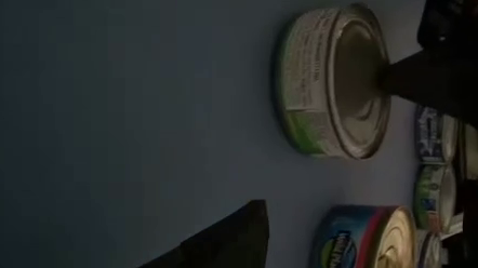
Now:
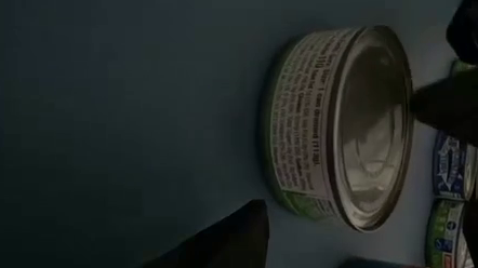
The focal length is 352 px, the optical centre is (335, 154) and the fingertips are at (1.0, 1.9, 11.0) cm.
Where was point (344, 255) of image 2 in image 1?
[335, 203]
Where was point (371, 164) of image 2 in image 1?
[359, 111]
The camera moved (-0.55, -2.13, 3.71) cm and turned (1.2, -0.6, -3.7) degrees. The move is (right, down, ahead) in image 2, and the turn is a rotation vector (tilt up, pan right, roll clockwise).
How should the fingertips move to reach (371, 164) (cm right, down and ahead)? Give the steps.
In image 1: (359, 111)
Lens distortion: small
Corrected for the turn = (359, 111) rotated by (-1.2, 0.6, 3.7) degrees = (365, 120)
Parallax in y = 120 − 164 = -44 px
Pixels from centre = 120 − 154 = -34 px
Depth = (focal length × move down − pixels from centre × move ahead) ÷ parallax = (352 × (-2.13) − (-34) × 3.71) ÷ (-44) = (-749.76 − (-126.14)) ÷ (-44) = -623.62 ÷ (-44) = 14.2 cm
Right of the camera = (x − centre x) × depth ÷ focal length = (371 − 335) × 14.2 ÷ 352 = 1.5 cm
Down from the camera = (y − centre y) × depth ÷ focal length = (164 − 154) × 14.2 ÷ 352 = 0.4 cm
From the fingertips = (right, down, depth) − fingertips = (1.5, 0.4, 14.2) − (1.0, 1.9, 11.0) = (0.5, -1.5, 3.2) cm
Between the fingers? no
